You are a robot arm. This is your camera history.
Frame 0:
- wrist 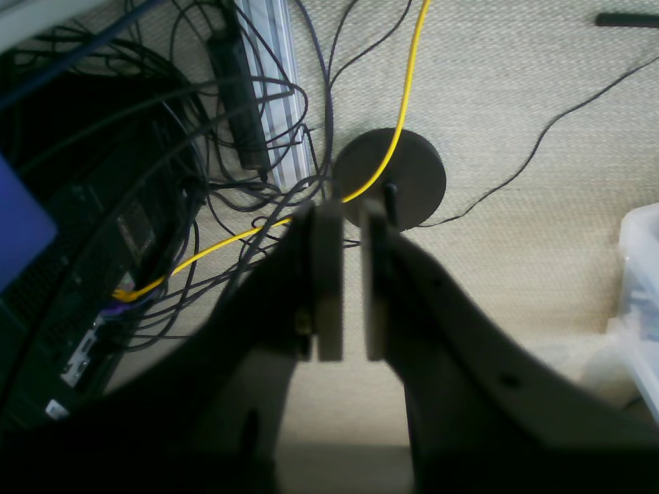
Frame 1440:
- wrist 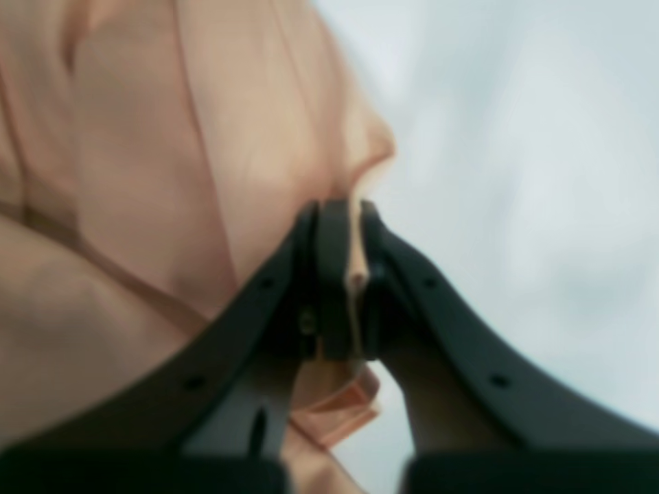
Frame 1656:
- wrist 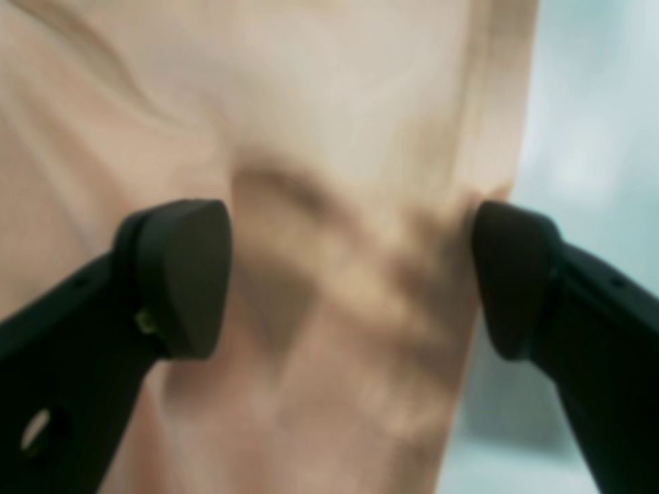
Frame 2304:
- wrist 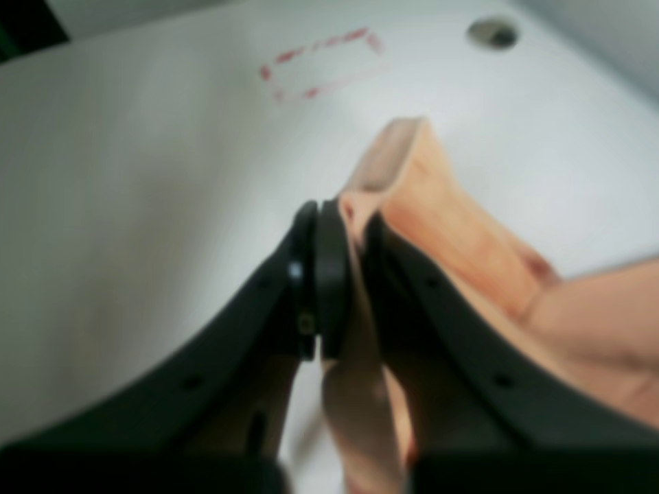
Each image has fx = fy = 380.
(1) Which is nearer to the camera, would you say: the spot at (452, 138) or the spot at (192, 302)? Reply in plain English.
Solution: From the camera's viewpoint, the closer of the spot at (452, 138) and the spot at (192, 302) is the spot at (192, 302).
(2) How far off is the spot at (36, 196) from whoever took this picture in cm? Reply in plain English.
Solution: Along the camera's viewing axis, the spot at (36, 196) is 43.3 centimetres out.
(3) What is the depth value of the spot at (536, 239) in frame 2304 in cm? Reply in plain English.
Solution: The distance between the lens and the spot at (536, 239) in frame 2304 is 35.3 centimetres.
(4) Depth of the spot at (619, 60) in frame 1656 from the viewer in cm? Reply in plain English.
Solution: From where the picture was taken, the spot at (619, 60) in frame 1656 is about 12.4 centimetres away.
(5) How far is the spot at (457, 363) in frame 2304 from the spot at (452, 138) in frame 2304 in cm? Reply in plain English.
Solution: As the crow flies, the spot at (457, 363) in frame 2304 to the spot at (452, 138) in frame 2304 is 41.1 centimetres.
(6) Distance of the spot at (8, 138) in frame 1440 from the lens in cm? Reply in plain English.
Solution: Relative to the camera, the spot at (8, 138) in frame 1440 sits at a depth of 14.3 centimetres.
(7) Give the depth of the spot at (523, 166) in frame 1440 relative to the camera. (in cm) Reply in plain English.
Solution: The estimated depth of the spot at (523, 166) in frame 1440 from the camera is 17.5 centimetres.
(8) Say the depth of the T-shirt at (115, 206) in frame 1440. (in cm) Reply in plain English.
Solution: Along the camera's viewing axis, the T-shirt at (115, 206) in frame 1440 is 13.9 centimetres out.
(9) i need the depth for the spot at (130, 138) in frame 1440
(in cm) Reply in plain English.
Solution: Relative to the camera, the spot at (130, 138) in frame 1440 sits at a depth of 14.0 centimetres.
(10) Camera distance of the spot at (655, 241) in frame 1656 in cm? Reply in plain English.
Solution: Seen from the camera, the spot at (655, 241) in frame 1656 lies at a depth of 11.9 centimetres.
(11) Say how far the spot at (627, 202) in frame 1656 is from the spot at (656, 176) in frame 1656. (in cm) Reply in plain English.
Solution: The 3D distance between the spot at (627, 202) in frame 1656 and the spot at (656, 176) in frame 1656 comes to 1.3 centimetres.
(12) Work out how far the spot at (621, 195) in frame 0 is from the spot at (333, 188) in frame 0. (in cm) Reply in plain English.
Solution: The estimated distance from the spot at (333, 188) in frame 0 to the spot at (621, 195) in frame 0 is 57.4 centimetres.
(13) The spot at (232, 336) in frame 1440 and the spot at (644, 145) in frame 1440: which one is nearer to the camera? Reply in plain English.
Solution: In the depth comparison of the spot at (232, 336) in frame 1440 and the spot at (644, 145) in frame 1440, the closer one is the spot at (232, 336) in frame 1440.
